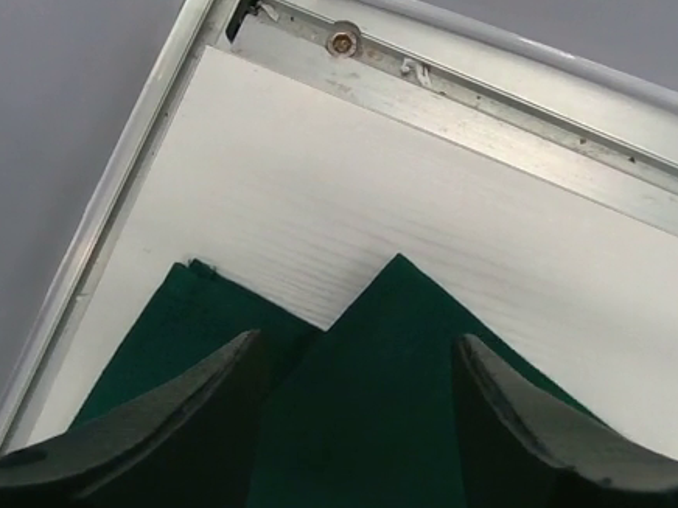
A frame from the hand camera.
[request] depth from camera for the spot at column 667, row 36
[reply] 168 millimeters
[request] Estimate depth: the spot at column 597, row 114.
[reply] 211 millimeters
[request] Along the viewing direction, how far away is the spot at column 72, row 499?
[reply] 61 millimeters
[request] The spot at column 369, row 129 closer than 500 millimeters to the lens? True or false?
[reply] true
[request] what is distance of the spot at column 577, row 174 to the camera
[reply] 211 millimeters
